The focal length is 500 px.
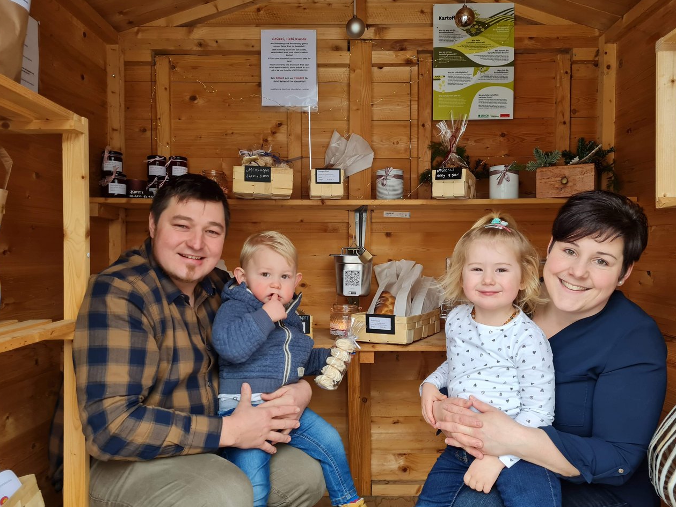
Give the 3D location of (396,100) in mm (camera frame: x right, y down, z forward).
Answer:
(297, -778, 2560)

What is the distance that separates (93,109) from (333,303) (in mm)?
1471

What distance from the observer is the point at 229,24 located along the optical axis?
2.52 m

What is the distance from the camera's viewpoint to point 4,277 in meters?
1.68

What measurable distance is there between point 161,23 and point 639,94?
2.26 meters

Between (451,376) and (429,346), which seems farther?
(429,346)

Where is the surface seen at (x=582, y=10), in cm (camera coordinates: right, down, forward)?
(115, -114, 237)

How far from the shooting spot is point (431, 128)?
2.57 meters

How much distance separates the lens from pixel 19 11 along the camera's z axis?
1.21 meters

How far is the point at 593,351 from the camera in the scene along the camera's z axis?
1447 mm

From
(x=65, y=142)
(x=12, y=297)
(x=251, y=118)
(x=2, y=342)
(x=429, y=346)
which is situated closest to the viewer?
(x=2, y=342)

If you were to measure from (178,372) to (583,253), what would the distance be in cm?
123

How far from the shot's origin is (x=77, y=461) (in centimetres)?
137

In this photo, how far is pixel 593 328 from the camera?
148 centimetres

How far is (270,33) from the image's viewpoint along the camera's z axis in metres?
2.50

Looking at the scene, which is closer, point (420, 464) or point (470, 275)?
point (470, 275)

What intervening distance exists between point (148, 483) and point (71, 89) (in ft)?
5.43

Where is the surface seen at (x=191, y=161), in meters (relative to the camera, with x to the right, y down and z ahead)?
(-0.74, -0.47, 2.57)

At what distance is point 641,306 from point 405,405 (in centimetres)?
121

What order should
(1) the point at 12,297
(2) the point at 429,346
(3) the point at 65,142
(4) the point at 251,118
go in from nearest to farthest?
(3) the point at 65,142
(1) the point at 12,297
(2) the point at 429,346
(4) the point at 251,118

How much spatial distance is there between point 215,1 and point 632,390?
7.89 feet

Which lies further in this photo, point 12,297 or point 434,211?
point 434,211

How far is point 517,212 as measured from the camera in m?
2.54
